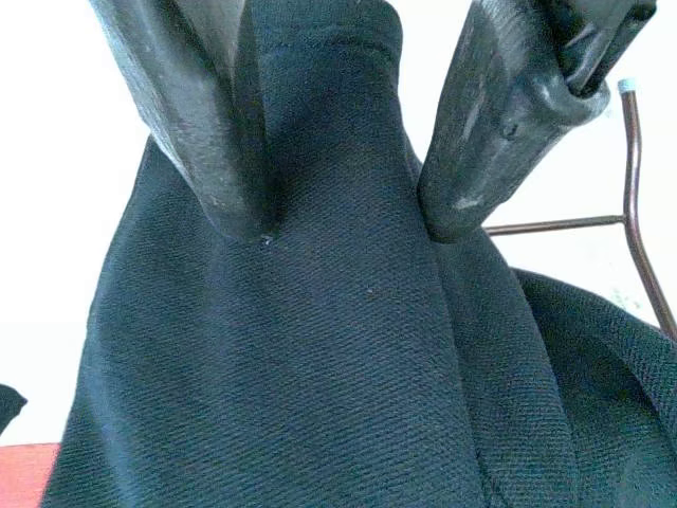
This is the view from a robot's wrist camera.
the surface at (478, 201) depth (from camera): 7.8 centimeters
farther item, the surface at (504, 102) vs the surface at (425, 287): the surface at (425, 287)
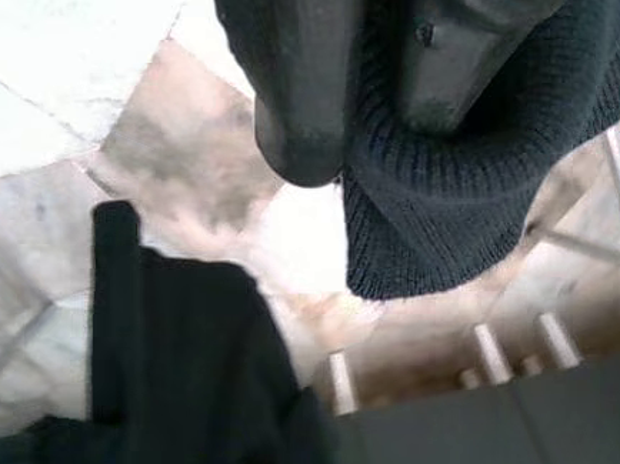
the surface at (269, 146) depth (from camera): 7.8 centimeters
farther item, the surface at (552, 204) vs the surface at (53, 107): the surface at (552, 204)
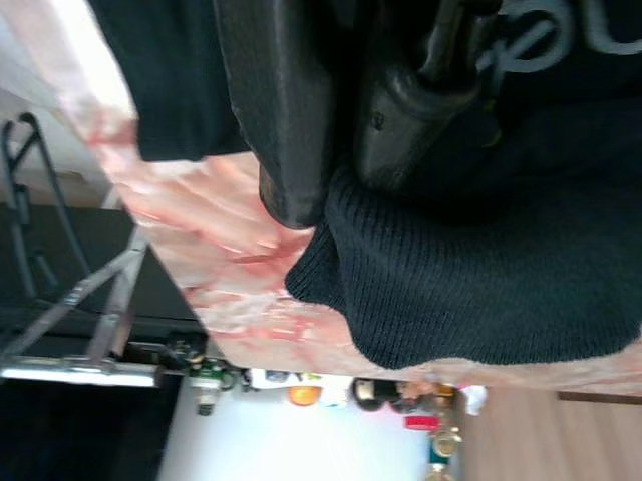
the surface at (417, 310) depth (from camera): 7.6 centimeters
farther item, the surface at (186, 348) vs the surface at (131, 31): the surface at (186, 348)
